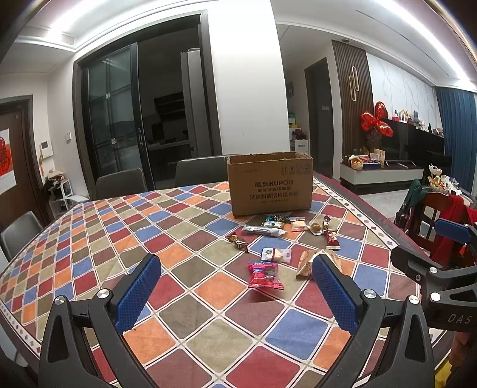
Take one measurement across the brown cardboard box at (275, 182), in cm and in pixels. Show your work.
Real span ~ 22.6 cm
Edge pixels: (229, 186), (312, 180)
Span in the image = sqrt((312 - 229)**2 + (186 - 180)**2) = 83 px
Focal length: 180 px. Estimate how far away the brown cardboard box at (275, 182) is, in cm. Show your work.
Depth = focal length * real span / span in the image = 180 * 22.6 / 83 = 49.0 cm
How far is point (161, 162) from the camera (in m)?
3.40
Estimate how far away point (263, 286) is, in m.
0.26
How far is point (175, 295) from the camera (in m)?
0.28
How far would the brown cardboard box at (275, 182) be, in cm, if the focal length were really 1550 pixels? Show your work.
Depth = focal length * real span / span in the image = 1550 * 22.6 / 83 = 422.0 cm
